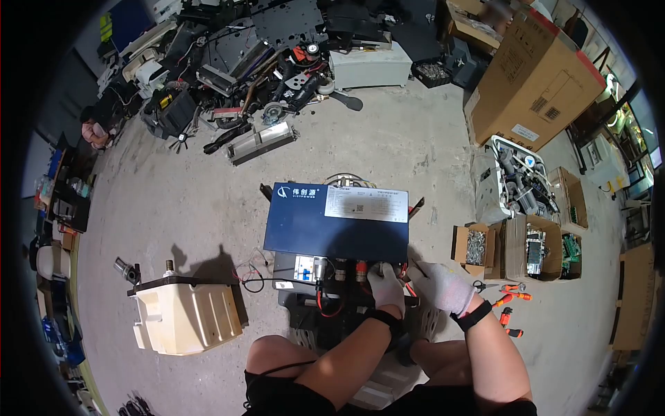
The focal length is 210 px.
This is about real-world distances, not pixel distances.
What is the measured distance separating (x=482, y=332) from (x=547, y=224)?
2.364 feet

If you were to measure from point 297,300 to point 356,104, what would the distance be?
0.986 metres

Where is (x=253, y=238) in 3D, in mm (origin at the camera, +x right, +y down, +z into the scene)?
(-389, 73, 849)

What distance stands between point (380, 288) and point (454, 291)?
0.563ft

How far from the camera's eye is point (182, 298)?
17.22 inches

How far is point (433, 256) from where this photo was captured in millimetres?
824

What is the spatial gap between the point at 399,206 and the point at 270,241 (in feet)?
1.071

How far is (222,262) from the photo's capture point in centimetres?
84.2

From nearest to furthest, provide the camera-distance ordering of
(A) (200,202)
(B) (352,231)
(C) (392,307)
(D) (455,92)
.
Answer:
(C) (392,307) < (B) (352,231) < (A) (200,202) < (D) (455,92)

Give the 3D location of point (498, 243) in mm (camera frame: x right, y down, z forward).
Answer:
(632, 90, 712)

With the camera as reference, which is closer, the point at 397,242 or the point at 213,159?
the point at 397,242

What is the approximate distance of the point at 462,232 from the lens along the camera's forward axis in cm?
79.8

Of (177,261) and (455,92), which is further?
(455,92)

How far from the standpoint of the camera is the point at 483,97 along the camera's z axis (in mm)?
733

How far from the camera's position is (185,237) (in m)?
0.866

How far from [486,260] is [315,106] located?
1.139 m

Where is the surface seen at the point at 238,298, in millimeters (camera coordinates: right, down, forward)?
(-459, 328, 791)

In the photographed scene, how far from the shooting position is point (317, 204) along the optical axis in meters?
0.513

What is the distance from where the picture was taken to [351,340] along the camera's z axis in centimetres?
35.2

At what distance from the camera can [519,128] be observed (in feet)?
2.066

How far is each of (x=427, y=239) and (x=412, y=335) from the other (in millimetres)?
396

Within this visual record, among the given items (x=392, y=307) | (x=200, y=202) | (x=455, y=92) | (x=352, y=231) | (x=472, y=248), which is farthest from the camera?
(x=455, y=92)

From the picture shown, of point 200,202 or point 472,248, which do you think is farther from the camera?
point 200,202
